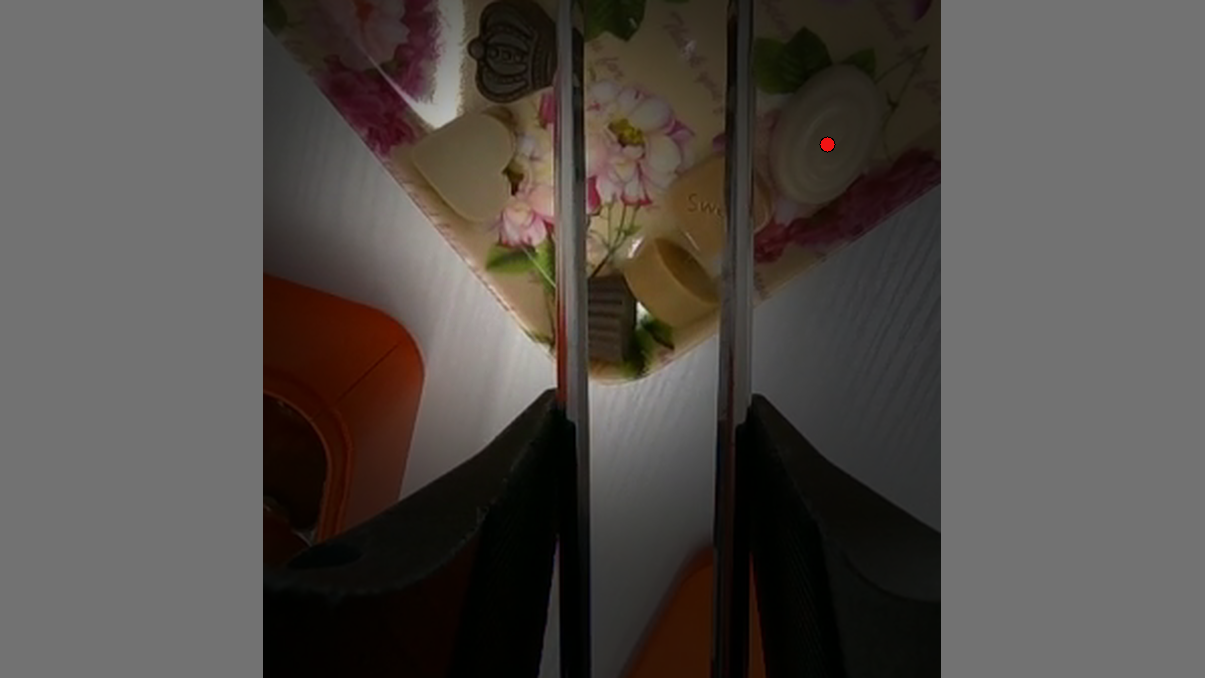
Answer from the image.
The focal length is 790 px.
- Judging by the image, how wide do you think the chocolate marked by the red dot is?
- 2.6 cm
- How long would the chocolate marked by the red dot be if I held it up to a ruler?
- 3.8 cm
